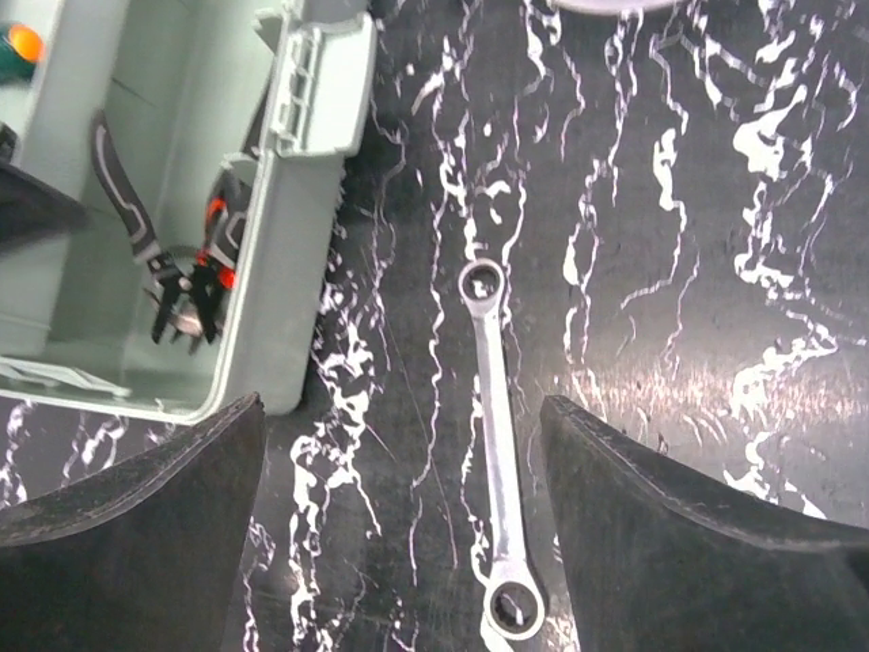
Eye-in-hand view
forward gap from the gripper tips along the gripper's pointing direction to the wrench @ (497, 448) = 9.7 cm
end effector lateral offset to the wrench @ (497, 448) = 6.5 cm right
